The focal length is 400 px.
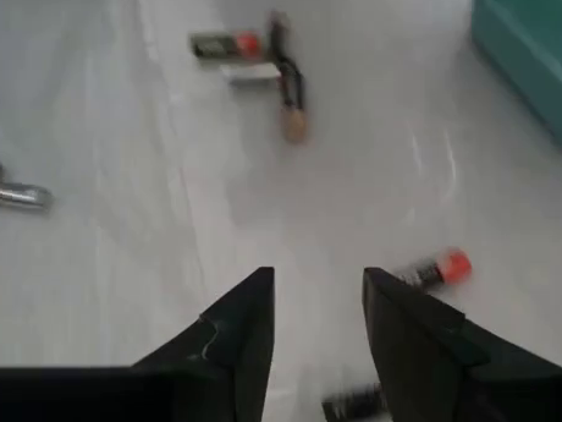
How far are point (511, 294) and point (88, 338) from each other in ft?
0.676

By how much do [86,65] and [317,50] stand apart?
7.02 inches

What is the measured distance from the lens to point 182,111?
26.9 centimetres

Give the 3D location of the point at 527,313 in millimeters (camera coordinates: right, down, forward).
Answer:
(111, 46, 180)

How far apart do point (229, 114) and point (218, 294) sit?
12.2 centimetres

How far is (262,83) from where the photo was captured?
0.273 m

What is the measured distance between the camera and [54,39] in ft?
1.080

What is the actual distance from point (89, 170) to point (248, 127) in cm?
10.5

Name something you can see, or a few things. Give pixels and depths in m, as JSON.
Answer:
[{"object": "red-ended battery", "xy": [430, 272], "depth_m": 0.184}]

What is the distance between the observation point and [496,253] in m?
0.195

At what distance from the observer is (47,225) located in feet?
0.776

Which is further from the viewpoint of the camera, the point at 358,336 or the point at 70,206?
the point at 70,206

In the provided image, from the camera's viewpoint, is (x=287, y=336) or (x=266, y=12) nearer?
(x=287, y=336)

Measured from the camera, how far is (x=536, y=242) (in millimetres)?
195

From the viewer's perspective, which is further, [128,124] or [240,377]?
[128,124]

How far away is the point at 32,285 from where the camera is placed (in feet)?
0.713

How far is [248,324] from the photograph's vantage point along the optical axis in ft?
0.233

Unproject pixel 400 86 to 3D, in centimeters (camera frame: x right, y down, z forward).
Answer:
(7.7, -8.0, 25.7)
